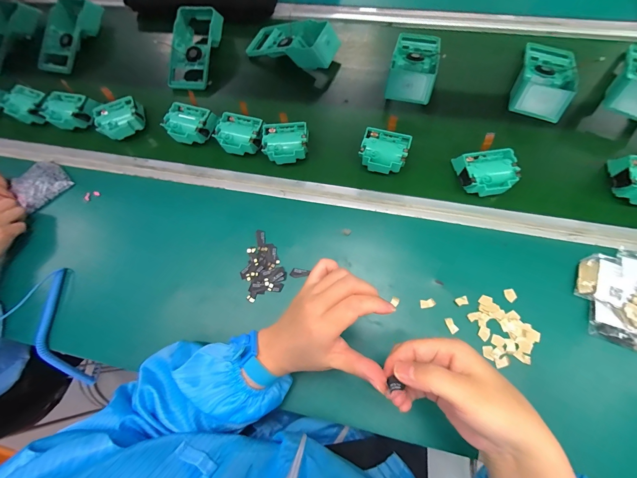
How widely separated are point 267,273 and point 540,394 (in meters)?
0.399

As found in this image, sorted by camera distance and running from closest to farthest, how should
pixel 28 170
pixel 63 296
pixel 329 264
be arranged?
pixel 329 264 → pixel 63 296 → pixel 28 170

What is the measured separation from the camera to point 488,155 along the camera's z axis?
17.07 inches

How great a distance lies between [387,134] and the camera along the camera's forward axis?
0.458 meters

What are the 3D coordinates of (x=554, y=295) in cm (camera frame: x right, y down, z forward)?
(32.6, 7.9, 38.7)

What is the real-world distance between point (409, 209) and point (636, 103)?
1.299 ft

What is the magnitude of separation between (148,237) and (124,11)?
61.6 centimetres

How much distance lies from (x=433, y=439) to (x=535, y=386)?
5.91 inches

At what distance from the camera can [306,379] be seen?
0.389 metres

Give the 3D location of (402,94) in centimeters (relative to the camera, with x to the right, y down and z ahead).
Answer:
(15.2, -26.0, 50.3)

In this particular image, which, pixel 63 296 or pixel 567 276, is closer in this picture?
pixel 567 276

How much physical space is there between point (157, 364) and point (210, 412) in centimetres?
10.2

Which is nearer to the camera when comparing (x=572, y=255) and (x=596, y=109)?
(x=572, y=255)

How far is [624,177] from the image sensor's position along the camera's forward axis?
1.357 ft

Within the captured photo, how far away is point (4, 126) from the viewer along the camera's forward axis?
58.7 cm

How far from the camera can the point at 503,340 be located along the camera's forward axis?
0.374 meters

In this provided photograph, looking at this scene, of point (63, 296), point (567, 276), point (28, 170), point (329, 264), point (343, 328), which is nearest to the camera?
point (343, 328)

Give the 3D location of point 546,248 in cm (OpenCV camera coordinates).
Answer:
(33.8, 1.4, 41.4)

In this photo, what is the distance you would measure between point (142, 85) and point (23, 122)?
26.2cm

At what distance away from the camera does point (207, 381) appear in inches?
11.64

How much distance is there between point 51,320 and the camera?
437mm

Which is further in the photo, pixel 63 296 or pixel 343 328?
pixel 63 296

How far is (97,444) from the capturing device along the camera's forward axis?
23.3cm
